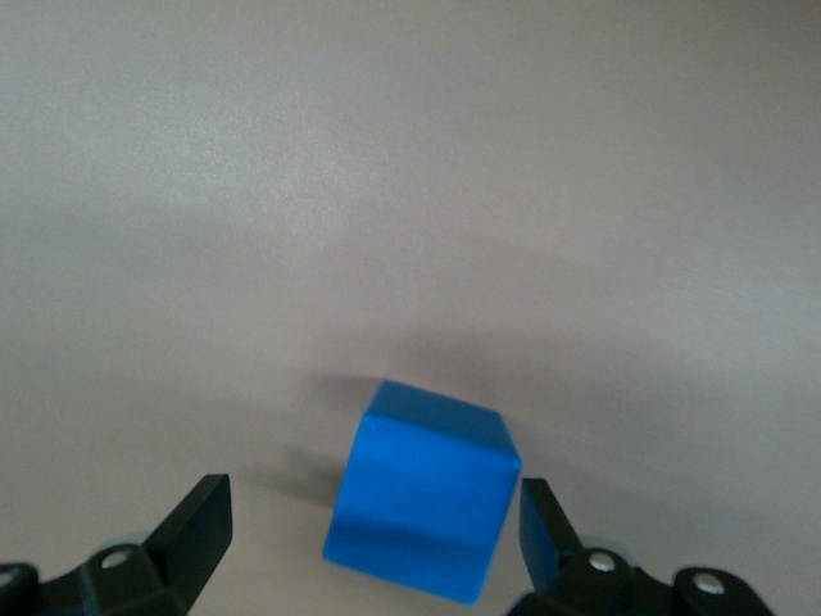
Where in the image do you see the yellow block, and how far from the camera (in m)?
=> I can't spot any yellow block.
